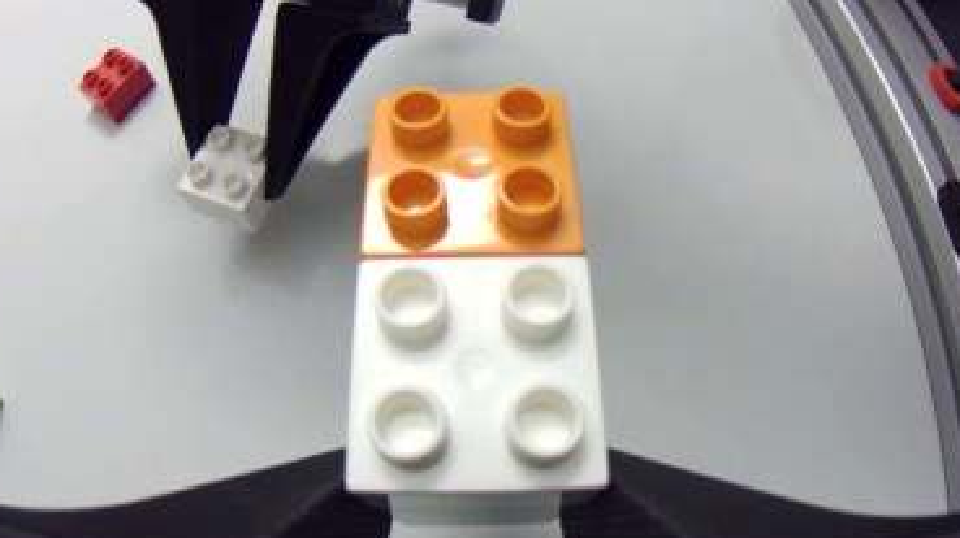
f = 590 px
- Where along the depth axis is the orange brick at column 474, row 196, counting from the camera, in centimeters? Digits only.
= 8.5
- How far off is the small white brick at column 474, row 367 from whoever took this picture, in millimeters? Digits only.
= 72
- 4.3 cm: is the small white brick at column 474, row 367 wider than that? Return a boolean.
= False
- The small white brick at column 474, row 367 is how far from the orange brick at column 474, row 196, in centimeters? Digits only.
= 2.7
